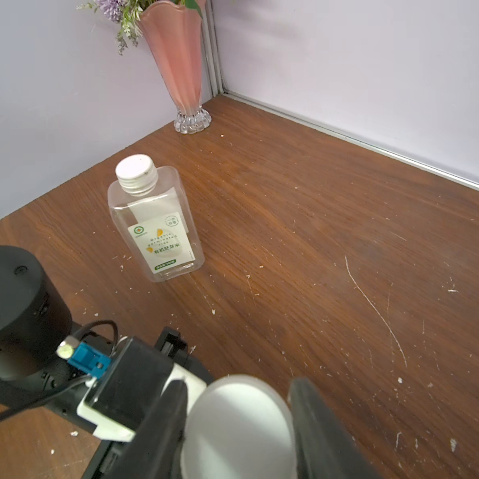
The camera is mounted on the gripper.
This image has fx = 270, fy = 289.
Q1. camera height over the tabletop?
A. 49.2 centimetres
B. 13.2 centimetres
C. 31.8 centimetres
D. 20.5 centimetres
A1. C

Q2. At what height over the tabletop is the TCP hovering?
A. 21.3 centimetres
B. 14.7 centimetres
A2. A

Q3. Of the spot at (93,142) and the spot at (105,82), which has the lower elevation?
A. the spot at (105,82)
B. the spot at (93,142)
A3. B

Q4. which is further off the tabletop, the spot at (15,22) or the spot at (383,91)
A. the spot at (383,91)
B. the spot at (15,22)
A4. B

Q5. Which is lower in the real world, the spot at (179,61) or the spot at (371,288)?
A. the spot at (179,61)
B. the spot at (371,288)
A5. B

